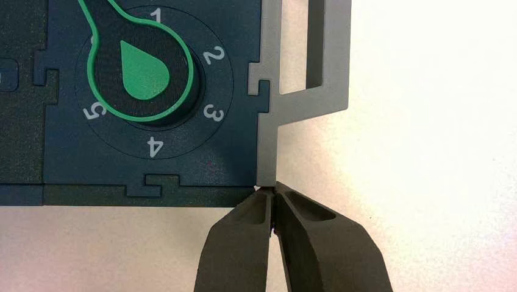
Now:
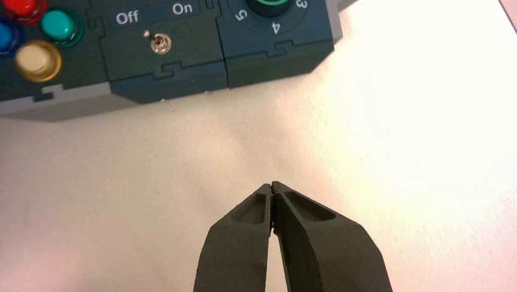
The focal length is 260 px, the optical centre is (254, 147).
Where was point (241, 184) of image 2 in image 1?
hidden
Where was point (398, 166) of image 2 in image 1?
[431, 229]
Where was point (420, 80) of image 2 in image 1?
[460, 106]
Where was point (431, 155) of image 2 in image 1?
[478, 211]
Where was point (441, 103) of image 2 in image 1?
[490, 137]
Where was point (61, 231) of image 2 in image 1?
out of view
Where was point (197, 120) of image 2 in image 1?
hidden
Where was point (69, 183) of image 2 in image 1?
out of view
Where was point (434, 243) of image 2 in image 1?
out of view
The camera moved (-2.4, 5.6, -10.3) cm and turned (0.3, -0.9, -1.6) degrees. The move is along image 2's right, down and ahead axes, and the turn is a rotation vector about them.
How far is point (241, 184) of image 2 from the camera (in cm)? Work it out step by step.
In image 1: hidden, so can't triangulate
Depth by eye ≈ 31.7 cm
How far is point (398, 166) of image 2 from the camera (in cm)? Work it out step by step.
In image 1: (431, 229)
Lens distortion: small
Without the rotation = (431, 229) rotated by (-0.3, 0.9, 1.6) degrees = (435, 236)
Shift in y = 236 − 166 = 70 px
Pixels from centre = 236 − 147 = 89 px
Depth = (focal length × move down − pixels from centre × move ahead) / shift = (260 × 5.6 − 89 × (-10.3)) / 70 = (1456 − (-916.7)) / 70 = 2372.7 / 70 = 33.9 cm
